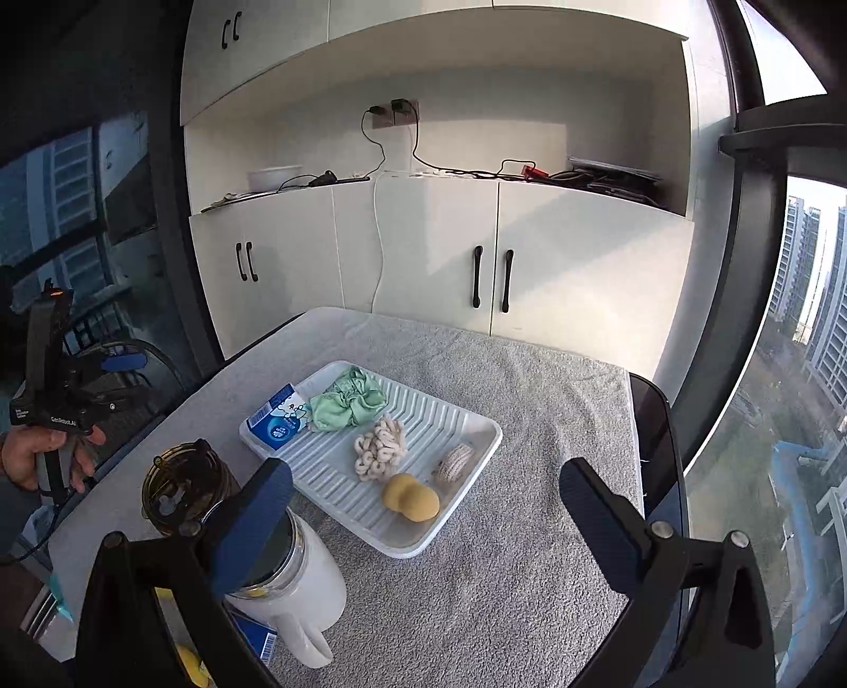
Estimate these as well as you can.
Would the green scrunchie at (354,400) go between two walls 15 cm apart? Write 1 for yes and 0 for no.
1
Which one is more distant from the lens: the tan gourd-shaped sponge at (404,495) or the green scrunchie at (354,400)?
The green scrunchie sits farther back.
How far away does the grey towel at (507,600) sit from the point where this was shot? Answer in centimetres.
Its depth is about 21.9 cm.
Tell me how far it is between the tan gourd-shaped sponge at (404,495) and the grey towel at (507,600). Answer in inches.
Straight line: 5.4 in.
